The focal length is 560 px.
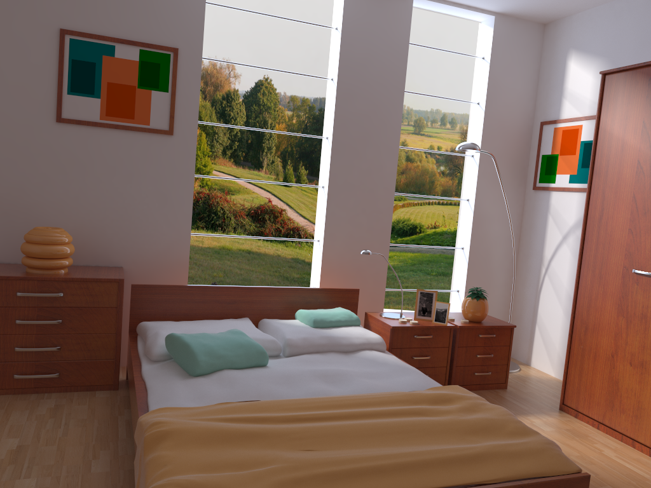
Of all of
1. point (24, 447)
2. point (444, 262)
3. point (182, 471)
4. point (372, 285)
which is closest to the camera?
point (182, 471)

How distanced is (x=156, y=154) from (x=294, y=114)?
2.62 metres

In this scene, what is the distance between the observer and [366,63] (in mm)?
3822

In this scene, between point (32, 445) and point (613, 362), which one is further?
point (613, 362)

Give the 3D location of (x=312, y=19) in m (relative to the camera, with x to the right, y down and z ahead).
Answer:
(-0.13, -2.29, 5.75)

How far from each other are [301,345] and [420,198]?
3.48 m

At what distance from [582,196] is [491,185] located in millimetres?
661

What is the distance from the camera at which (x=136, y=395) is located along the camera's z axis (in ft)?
7.58

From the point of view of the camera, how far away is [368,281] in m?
4.02

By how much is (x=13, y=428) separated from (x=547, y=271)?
138 inches

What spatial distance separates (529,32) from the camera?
14.0 feet

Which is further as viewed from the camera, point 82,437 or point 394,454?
point 82,437

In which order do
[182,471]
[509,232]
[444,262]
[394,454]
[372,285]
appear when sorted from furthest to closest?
[444,262], [509,232], [372,285], [394,454], [182,471]

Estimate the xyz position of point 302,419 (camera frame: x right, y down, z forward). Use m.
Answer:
(-0.08, 0.65, 2.07)

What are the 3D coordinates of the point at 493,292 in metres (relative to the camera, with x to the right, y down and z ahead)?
(1.31, 0.38, 4.42)

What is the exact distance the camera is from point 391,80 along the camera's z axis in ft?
12.8

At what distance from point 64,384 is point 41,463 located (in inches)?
31.1

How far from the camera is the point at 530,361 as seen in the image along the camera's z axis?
14.0 ft

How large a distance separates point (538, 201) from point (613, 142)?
120cm

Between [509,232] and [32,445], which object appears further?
[509,232]

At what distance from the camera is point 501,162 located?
4307 millimetres

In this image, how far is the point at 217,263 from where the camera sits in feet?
18.8

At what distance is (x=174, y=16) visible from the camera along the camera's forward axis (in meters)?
3.36
